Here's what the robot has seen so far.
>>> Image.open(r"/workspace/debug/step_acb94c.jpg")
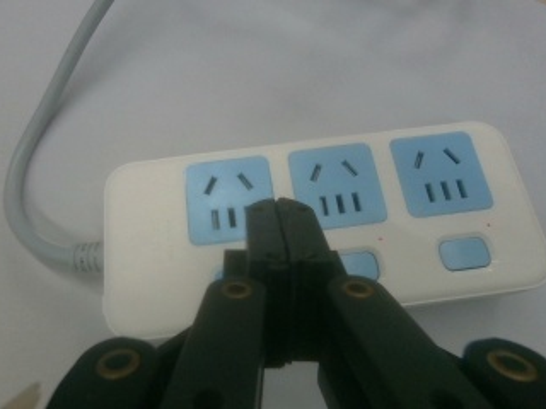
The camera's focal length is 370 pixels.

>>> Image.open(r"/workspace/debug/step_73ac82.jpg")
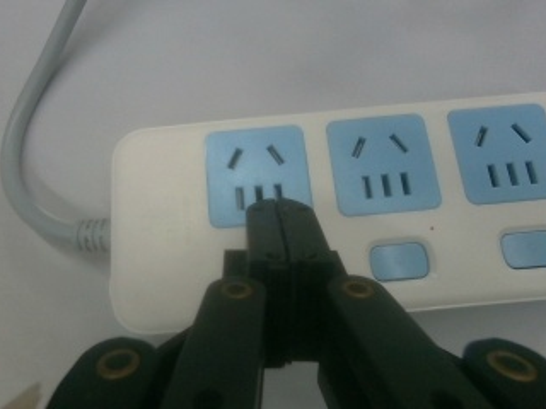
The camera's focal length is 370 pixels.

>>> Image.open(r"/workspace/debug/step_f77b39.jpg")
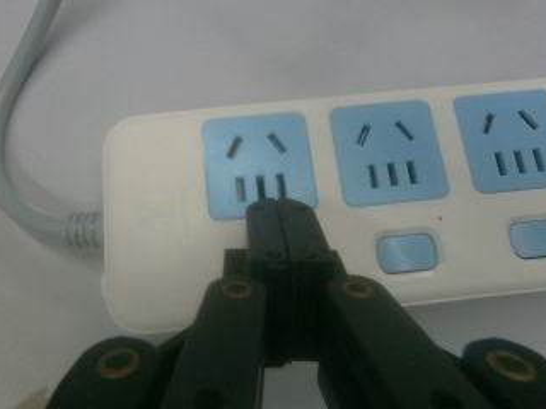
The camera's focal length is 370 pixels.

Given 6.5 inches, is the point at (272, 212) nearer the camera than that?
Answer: Yes
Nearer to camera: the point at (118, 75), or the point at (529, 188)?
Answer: point at (529, 188)
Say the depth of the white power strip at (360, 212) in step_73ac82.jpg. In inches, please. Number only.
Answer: 4.9
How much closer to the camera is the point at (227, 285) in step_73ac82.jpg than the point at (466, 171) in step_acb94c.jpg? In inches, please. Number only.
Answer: 3.1
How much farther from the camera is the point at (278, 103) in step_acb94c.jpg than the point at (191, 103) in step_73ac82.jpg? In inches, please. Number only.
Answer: 1.3
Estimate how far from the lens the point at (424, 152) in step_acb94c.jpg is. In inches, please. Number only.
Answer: 6.1
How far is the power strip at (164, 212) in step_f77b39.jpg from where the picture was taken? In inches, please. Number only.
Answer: 4.5
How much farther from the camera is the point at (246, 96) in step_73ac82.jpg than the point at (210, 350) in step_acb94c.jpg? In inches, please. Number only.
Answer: 4.3
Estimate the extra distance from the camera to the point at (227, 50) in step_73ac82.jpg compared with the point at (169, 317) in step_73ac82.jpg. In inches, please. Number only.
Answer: 2.3
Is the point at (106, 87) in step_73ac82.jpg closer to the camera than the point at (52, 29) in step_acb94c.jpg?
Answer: Yes
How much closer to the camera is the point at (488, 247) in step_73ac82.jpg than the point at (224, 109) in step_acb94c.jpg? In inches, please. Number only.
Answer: 2.7
